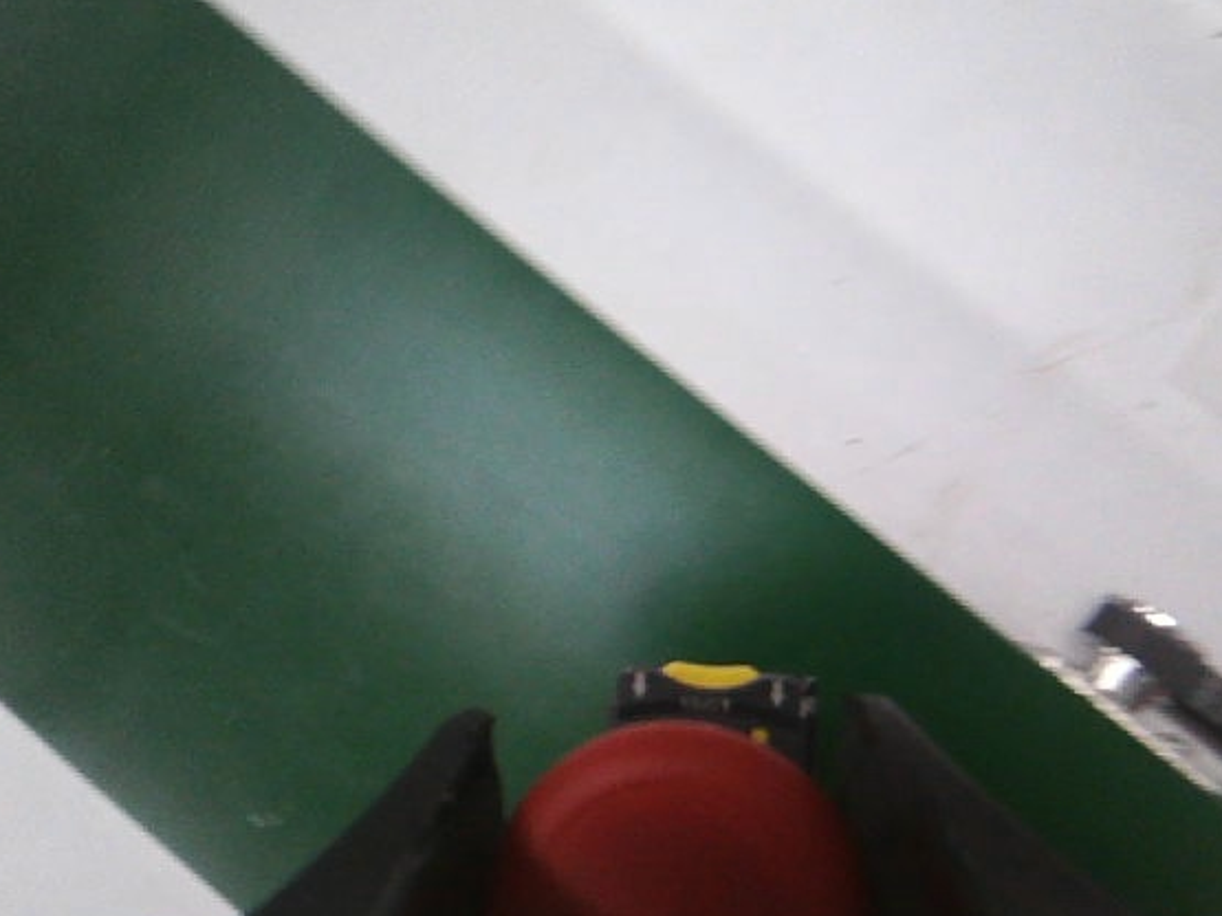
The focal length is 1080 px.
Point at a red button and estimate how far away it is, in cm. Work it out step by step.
Position in the image: (681, 892)
Endpoints: (496, 885), (862, 885)
Apparent size = 862 - 496 = 366 px
Actual size ≈ 3.3 cm
Depth = focal length · actual size / apparent size = 1080 · 3.3 / 366 = 9.7 cm
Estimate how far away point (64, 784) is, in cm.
31.0
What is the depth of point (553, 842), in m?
0.096
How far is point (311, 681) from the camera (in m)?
0.238
